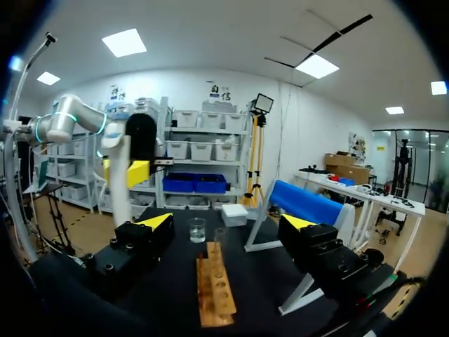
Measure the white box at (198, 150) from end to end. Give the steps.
Real size: about 25.5 cm
Opposite edges: (191, 150), (211, 152)
Size in pixels = sqrt((211 - 191)^2 + (152 - 150)^2) = 20 px
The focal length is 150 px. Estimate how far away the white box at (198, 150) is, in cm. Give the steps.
Distance = focal length * real size / size in pixels = 150 * 25.5 / 20 = 191.2 cm
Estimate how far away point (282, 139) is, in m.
2.67
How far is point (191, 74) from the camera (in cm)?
226.4
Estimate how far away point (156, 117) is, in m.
1.98
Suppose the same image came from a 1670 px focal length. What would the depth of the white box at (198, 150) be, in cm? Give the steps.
Distance = focal length * real size / size in pixels = 1670 * 25.5 / 20 = 2129.2 cm
